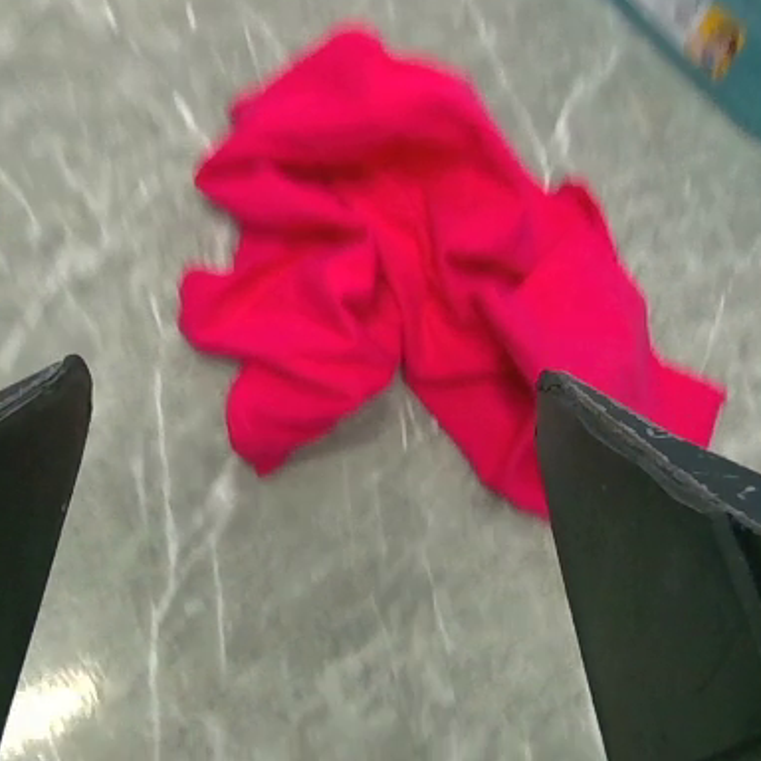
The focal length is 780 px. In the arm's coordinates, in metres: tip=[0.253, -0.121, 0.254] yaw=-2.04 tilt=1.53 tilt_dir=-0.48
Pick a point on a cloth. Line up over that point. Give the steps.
Cloth: at (403, 246)
Spot straight below the gripper: (212, 656)
Offset right in the image ≈ 0.078 m
Offset up in the image ≈ 0.204 m
Image right, in the arm's axes = (cos(yaw), sin(yaw)) = (cos(-2.04), sin(-2.04)) = (-0.452, -0.892)
Image up, in the arm's axes = (-sin(yaw), cos(yaw)) = (0.892, -0.452)
Move = offset right · image right + offset up · image up = 0.078 · (-0.452, -0.892) + 0.204 · (0.892, -0.452) = (0.147, -0.162) m
Target = tip + move = (0.253, -0.121) + (0.147, -0.162) = (0.400, -0.283) m
Length of the move = √(0.147² + (-0.162)²) = 0.219 m
Lined up before the move (within 0.02 m)? 0.219 ≥ 0.02, so no
